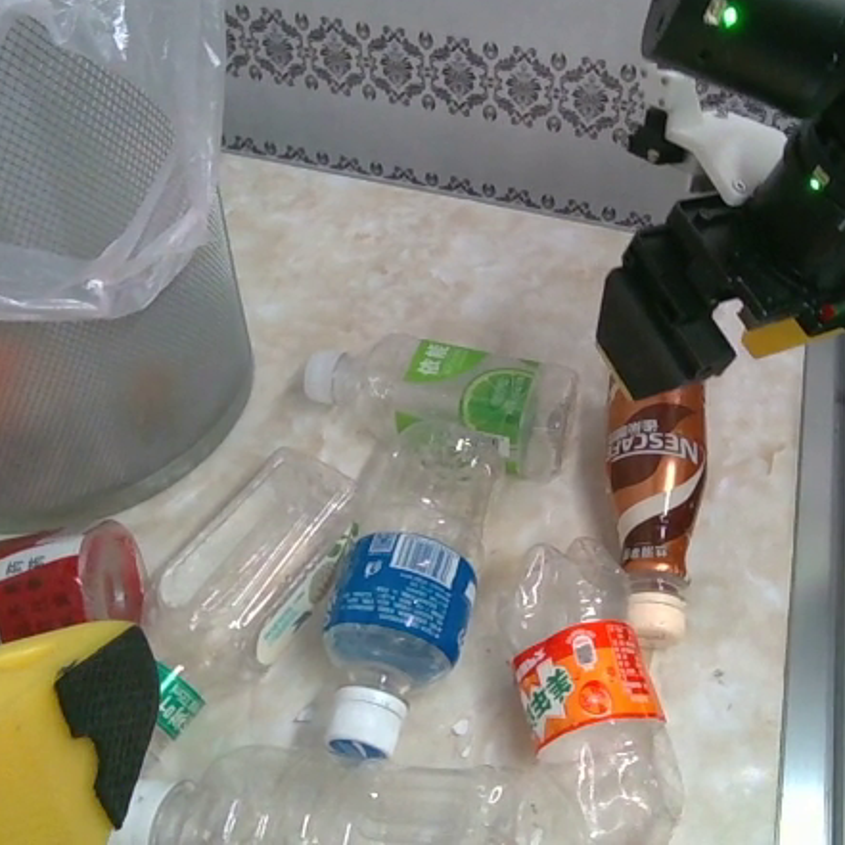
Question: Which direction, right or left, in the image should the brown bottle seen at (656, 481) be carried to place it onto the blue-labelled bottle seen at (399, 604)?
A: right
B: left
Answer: B: left

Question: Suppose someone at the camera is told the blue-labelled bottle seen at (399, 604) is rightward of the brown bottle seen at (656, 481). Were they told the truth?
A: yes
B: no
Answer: B: no

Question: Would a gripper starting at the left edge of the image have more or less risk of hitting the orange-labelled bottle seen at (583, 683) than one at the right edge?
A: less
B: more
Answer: A: less

